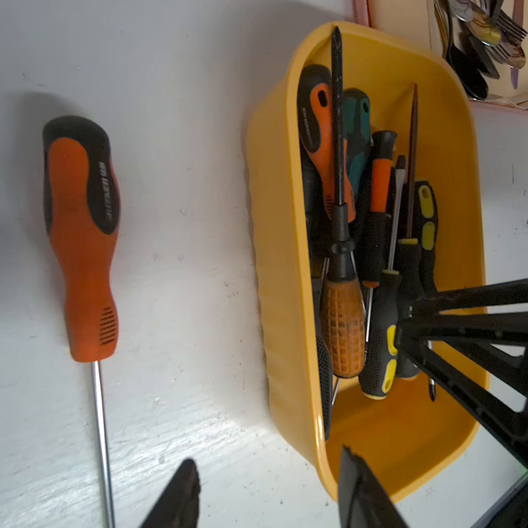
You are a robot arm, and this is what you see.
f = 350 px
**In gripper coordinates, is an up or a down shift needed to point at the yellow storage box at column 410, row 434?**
down

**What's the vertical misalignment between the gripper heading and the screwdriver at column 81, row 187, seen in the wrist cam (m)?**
0.051 m up

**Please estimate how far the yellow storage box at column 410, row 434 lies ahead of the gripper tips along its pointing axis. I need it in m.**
approx. 0.108 m

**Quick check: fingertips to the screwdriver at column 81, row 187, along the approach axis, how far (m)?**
approx. 0.083 m

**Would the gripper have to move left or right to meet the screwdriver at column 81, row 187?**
left

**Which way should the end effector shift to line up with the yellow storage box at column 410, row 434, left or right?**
right

